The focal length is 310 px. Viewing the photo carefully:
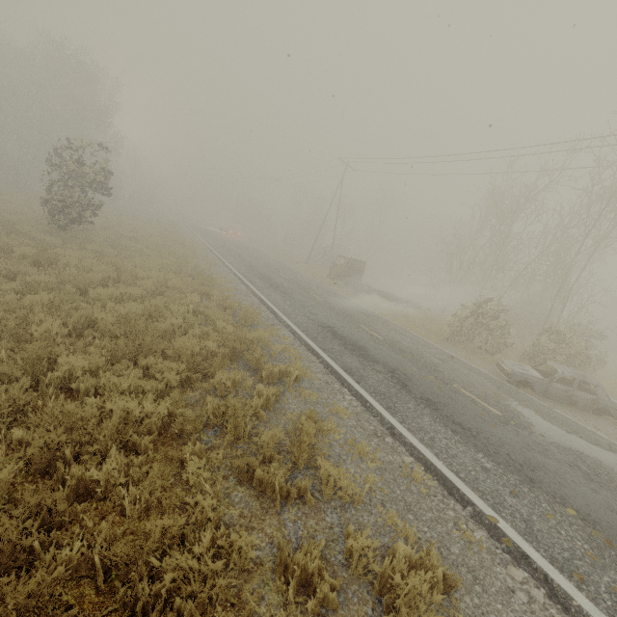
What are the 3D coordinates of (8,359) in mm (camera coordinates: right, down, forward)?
(-5525, 931, 5676)

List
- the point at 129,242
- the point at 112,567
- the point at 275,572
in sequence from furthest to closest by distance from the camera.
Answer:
the point at 129,242
the point at 275,572
the point at 112,567

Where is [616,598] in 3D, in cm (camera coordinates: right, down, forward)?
(382, 359, 382)

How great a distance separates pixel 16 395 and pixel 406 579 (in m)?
5.60

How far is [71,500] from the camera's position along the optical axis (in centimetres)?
355

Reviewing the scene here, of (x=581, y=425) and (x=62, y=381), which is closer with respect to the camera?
(x=62, y=381)

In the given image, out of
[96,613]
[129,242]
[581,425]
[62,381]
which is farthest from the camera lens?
[129,242]

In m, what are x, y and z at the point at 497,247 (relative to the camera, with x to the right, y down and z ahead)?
(11.56, -3.74, 18.83)

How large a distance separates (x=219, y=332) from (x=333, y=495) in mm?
5234

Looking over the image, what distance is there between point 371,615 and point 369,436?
3.10 metres

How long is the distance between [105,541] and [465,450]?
5.98m

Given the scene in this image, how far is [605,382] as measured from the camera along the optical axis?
16.0 m

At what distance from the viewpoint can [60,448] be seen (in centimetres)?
385

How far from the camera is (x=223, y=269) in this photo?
1902cm

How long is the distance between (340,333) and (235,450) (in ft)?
24.1

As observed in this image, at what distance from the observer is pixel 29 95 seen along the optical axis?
2753 centimetres

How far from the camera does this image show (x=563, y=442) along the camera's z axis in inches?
297

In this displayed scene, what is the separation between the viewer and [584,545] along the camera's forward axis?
4.50 m

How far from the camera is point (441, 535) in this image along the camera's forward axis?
4.26m

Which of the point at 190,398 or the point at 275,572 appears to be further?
the point at 190,398

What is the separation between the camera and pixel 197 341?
7.26 metres

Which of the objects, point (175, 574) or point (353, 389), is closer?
point (175, 574)
